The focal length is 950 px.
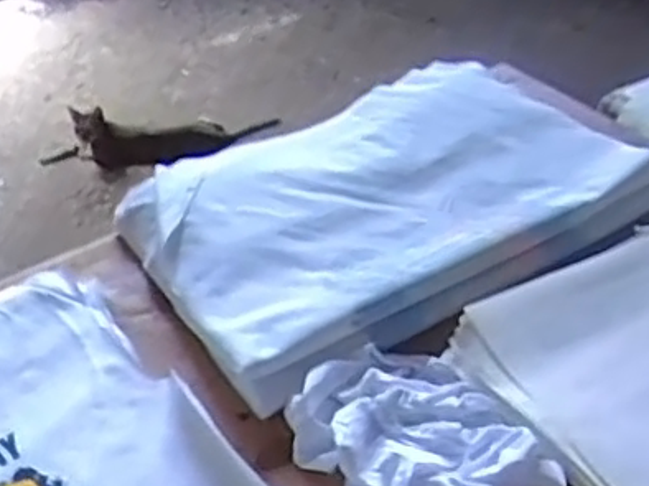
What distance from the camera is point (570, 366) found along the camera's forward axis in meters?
0.876

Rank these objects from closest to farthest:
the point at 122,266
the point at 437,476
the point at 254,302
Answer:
the point at 437,476 → the point at 254,302 → the point at 122,266

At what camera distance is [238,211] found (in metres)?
1.055

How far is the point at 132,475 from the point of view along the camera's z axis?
828mm

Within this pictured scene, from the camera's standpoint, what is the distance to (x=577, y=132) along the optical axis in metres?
1.183

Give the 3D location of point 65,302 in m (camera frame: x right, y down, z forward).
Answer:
(-0.276, 0.063, 1.001)

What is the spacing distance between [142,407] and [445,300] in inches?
12.38

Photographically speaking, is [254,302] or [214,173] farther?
[214,173]

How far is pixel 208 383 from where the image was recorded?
2.965ft

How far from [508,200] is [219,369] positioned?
0.366 m

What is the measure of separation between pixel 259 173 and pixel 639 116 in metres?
0.541

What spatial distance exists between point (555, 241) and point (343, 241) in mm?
221

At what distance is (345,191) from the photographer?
1.064m

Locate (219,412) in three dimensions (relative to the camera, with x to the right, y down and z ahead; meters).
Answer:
(-0.097, 0.158, 0.879)

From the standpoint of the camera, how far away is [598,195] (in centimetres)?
104.1

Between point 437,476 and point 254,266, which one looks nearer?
point 437,476

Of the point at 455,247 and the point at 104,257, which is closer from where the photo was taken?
the point at 455,247

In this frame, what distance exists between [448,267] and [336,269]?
0.113 metres

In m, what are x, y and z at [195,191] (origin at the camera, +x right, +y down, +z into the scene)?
(-0.146, -0.058, 1.068)

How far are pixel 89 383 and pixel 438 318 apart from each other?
351 mm

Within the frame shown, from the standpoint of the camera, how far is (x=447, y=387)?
0.876 m

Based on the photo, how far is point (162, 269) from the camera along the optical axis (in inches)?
39.34

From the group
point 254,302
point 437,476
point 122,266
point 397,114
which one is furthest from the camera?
point 397,114
